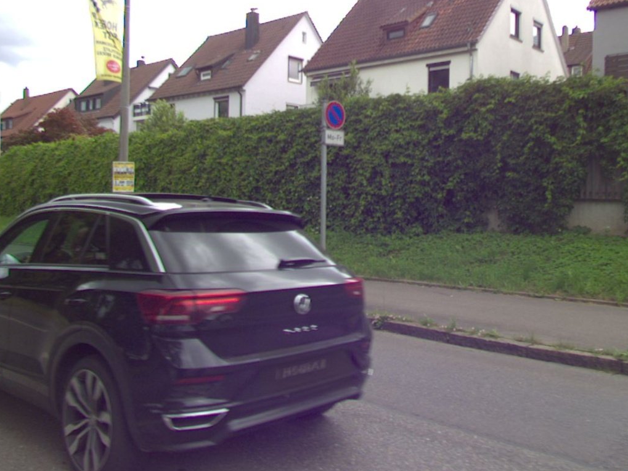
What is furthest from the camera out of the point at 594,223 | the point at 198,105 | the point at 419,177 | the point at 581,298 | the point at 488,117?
the point at 198,105

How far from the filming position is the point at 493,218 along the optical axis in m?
12.2

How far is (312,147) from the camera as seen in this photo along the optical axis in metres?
15.1

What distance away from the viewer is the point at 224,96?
1426 inches

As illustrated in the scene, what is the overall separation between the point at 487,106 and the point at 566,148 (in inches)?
72.5

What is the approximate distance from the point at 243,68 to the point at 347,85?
38.5 feet

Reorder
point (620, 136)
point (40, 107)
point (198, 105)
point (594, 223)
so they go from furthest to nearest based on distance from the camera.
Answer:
point (40, 107) > point (198, 105) > point (594, 223) > point (620, 136)

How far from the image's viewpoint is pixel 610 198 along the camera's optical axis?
10.5 meters

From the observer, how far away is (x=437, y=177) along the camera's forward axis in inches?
497

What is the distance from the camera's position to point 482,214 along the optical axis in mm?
12371

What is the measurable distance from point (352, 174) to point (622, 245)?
6.15 metres

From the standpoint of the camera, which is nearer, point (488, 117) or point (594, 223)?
point (594, 223)

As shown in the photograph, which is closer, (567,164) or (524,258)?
(567,164)

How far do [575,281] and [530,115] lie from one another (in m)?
3.55

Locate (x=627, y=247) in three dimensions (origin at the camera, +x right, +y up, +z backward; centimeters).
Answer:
(514, -20, -977)

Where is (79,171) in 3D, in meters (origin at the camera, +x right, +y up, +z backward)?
(-8.86, 2.38, -23.95)

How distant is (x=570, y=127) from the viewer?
1063 cm

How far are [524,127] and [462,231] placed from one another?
2.41 meters

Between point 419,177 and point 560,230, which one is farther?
point 419,177

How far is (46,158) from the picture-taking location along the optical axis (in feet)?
85.9

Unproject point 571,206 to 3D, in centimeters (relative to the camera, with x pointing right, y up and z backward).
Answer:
(466, 50, -1078)

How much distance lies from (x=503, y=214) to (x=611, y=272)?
3.12 metres

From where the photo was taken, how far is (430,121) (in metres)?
12.7
